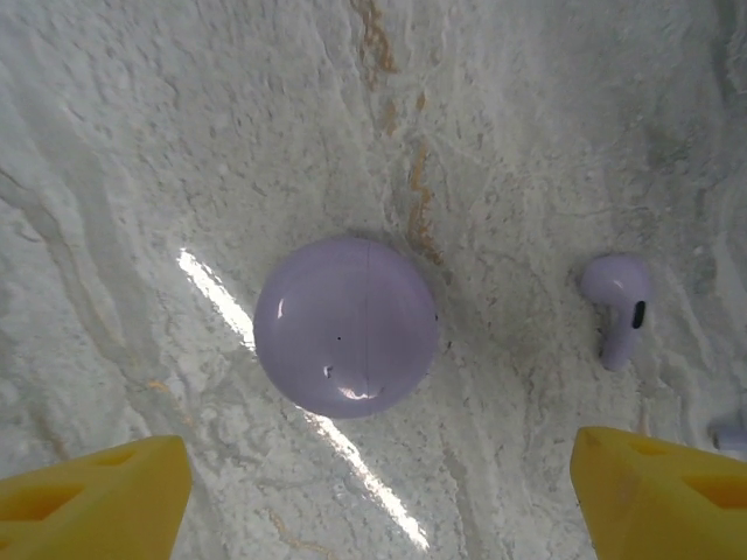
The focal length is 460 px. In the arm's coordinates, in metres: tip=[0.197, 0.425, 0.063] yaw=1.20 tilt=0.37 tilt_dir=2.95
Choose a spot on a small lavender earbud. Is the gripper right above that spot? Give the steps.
Small lavender earbud: pixel (619, 306)
Where the gripper would land: (386, 406)
Gap right in the image ≈ 0.062 m
Gap up in the image ≈ 0.025 m
Image right, in the arm's axes = (cos(yaw), sin(yaw)) = (cos(1.20), sin(1.20)) = (0.362, 0.932)
Image up, in the arm's axes = (-sin(yaw), cos(yaw)) = (-0.932, 0.362)
Move = gap right · image right + gap up · image up = 0.062 · (0.362, 0.932) + 0.025 · (-0.932, 0.362) = (-0.001, 0.067) m
New position = tip + move = (0.197, 0.425) + (-0.001, 0.067) = (0.196, 0.492) m
Distance to move = √((-0.001)² + 0.067²) = 0.067 m
Lined up (within 0.02 m)? 0.067 ≥ 0.02, so no
